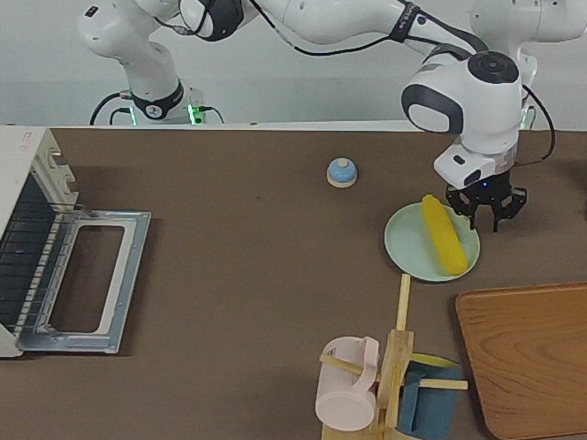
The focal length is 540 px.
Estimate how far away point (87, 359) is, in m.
0.915
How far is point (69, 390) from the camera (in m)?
0.885
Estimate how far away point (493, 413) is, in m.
0.868
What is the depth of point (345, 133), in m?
1.243
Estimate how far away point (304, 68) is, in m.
1.851
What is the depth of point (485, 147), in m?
0.813
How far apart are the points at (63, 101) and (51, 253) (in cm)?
114.2
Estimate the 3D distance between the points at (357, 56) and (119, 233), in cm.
110.7
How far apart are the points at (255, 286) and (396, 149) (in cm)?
45.7
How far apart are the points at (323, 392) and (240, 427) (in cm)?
23.3
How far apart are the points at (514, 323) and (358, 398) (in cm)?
40.8
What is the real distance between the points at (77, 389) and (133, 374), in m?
0.089
